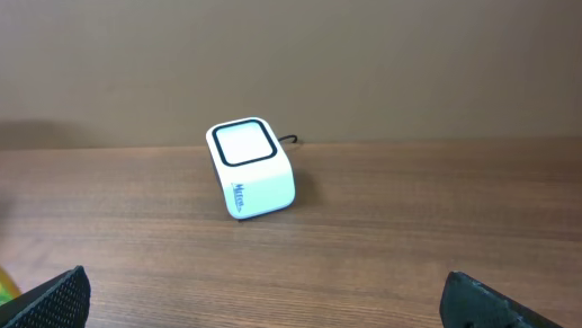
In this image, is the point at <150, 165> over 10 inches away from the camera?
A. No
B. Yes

B. Yes

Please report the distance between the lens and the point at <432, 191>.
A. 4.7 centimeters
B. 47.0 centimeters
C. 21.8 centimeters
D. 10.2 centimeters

B. 47.0 centimeters

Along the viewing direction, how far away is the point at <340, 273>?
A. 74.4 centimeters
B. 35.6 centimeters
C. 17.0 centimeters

B. 35.6 centimeters

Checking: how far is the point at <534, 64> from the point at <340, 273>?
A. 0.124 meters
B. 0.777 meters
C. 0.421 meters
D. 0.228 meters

C. 0.421 meters

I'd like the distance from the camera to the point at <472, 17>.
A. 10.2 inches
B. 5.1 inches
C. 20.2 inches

C. 20.2 inches

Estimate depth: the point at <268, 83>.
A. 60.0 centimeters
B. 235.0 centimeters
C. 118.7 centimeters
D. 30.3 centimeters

A. 60.0 centimeters

